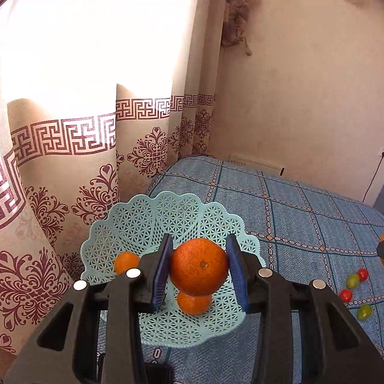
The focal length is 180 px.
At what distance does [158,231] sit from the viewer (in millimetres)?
274

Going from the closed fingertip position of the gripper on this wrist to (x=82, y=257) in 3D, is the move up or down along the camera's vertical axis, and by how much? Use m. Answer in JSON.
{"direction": "down", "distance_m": 0.036}

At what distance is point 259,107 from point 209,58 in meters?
0.56

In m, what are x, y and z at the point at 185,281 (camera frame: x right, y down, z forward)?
(-0.004, 0.050, 0.093)

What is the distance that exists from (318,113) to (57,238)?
1.47 m

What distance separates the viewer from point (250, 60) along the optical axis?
914 mm

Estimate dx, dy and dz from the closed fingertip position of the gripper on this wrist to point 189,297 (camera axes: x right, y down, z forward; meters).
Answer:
(-0.007, 0.076, 0.040)

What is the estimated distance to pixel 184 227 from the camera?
28.2 centimetres

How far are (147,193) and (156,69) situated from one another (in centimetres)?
28.4

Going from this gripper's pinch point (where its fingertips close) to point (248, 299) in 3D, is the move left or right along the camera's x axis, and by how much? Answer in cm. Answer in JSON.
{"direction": "right", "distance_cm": 1.9}

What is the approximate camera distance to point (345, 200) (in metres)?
0.47

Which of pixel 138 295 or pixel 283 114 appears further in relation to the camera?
pixel 283 114

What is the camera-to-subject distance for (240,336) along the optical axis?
0.16 metres

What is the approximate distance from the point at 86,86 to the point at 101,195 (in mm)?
156

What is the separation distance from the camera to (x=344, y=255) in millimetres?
270

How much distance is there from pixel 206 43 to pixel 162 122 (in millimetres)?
522

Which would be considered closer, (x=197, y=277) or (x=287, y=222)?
(x=197, y=277)

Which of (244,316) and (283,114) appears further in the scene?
(283,114)

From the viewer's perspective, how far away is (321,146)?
1.06m

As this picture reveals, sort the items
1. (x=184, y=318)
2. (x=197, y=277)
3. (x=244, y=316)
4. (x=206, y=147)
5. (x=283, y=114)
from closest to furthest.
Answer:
1. (x=197, y=277)
2. (x=244, y=316)
3. (x=184, y=318)
4. (x=206, y=147)
5. (x=283, y=114)

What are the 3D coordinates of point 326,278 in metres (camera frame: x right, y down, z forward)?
(0.236, 0.154, 0.229)

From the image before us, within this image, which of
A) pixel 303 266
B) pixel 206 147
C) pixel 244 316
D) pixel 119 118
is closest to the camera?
pixel 244 316

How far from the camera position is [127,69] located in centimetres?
30.5

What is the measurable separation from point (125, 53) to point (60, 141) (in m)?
0.24

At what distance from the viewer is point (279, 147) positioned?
1.17 m

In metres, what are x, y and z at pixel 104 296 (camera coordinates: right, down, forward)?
(-0.040, 0.047, 0.065)

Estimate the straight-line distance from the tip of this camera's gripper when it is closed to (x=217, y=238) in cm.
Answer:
14.2
